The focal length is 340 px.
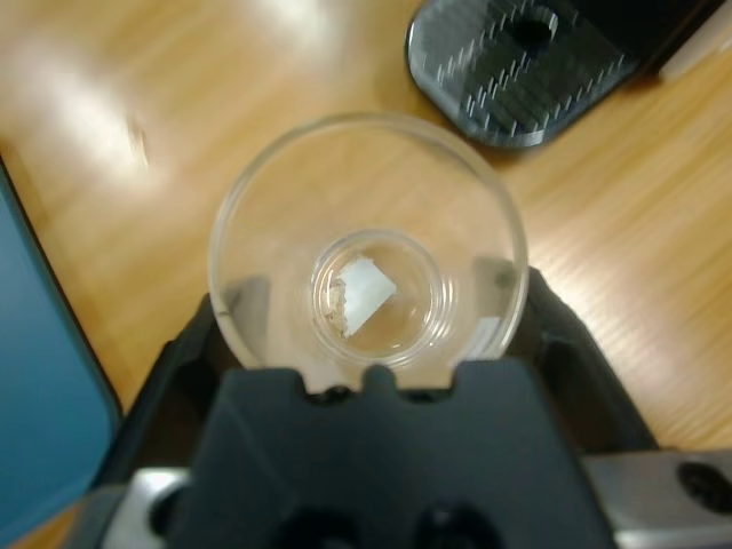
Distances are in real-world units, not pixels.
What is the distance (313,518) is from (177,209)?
175mm

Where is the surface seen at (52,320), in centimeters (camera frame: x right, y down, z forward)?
(-16.3, 1.2, 17.0)

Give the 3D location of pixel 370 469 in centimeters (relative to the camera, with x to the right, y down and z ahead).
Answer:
(0.0, 2.3, 4.5)

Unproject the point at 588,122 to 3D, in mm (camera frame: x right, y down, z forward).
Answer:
(102, -83, 160)

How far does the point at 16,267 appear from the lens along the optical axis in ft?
0.572

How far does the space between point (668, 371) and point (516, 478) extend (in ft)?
0.501

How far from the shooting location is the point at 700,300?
0.149 meters

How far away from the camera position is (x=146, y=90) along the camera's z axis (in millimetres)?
181

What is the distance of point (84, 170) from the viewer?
0.179 m

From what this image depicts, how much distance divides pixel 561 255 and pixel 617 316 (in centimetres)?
3.6

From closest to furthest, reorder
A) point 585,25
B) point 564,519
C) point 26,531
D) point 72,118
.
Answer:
point 564,519 < point 585,25 < point 26,531 < point 72,118

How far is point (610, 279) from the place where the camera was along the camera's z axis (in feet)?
0.502

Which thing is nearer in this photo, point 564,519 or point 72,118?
point 564,519

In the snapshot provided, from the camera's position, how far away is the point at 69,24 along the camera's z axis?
19.1cm

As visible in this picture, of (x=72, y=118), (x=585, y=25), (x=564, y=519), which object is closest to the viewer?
(x=564, y=519)

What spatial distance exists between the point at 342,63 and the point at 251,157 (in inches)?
2.65

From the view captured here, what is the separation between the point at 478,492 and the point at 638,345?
0.491 feet

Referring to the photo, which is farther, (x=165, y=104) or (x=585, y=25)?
(x=165, y=104)

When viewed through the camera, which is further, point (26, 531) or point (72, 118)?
point (72, 118)

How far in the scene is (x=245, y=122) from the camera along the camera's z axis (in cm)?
17.4

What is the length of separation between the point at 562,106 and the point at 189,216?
0.581 ft

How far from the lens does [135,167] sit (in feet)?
0.579

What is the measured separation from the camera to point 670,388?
0.146m
